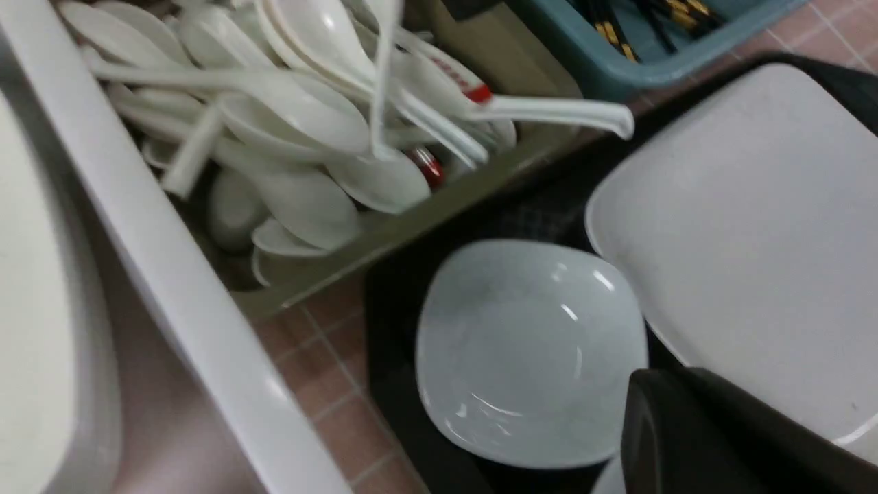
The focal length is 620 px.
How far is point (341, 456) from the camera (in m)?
0.325
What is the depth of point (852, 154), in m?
0.444
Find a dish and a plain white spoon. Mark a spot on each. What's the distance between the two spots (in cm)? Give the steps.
Dish: pixel (531, 344), depth: about 36.0 cm
Plain white spoon: pixel (306, 201), depth: about 32.6 cm
Offset across the image: about 14.7 cm
Depth offset = 36.0 - 32.6 = 3.4 cm
Straight-line distance = sqrt(offset across the image^2 + depth offset^2) = sqrt(14.7^2 + 3.4^2) = 15.1 cm
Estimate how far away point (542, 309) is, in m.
0.368
